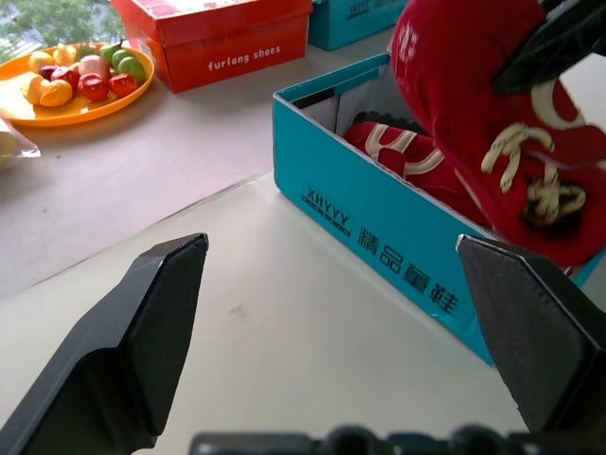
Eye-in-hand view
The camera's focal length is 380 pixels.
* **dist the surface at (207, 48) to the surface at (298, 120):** 24.9 centimeters.
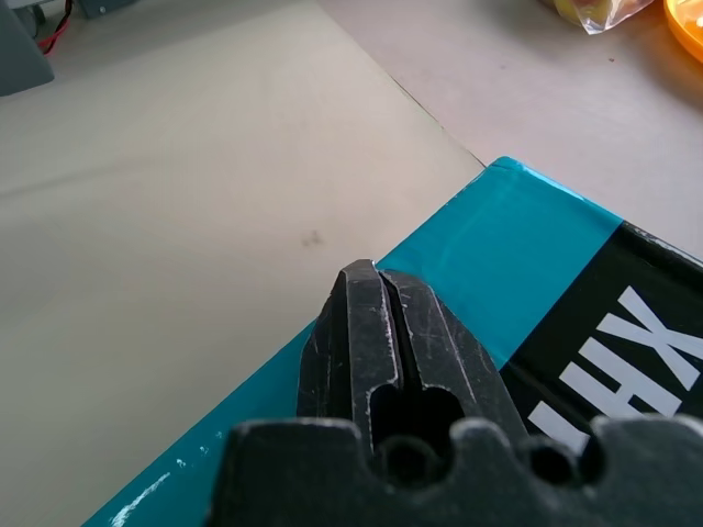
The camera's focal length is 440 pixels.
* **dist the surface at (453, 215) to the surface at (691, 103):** 24.7 centimeters.
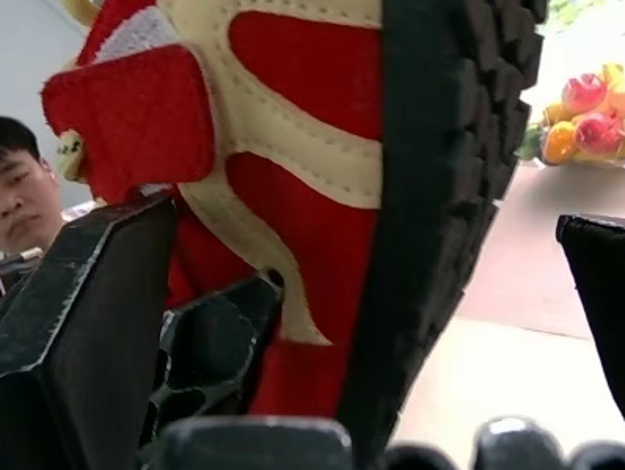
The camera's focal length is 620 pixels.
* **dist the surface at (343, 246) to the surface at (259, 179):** 1.8 centimeters.
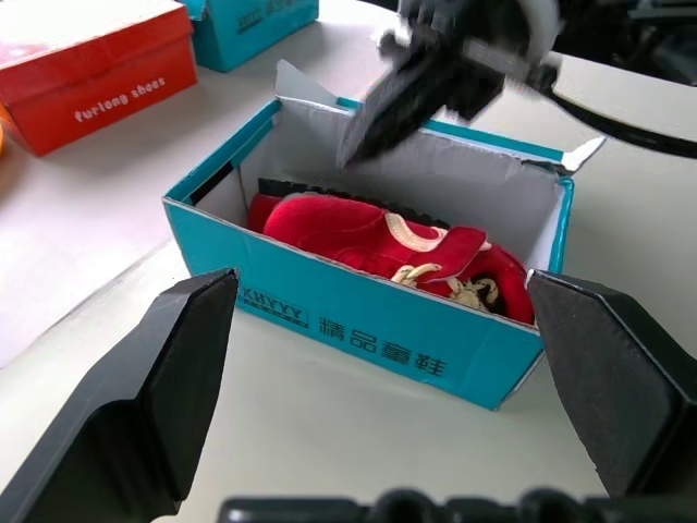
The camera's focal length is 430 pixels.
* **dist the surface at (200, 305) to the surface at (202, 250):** 19.4 centimeters.
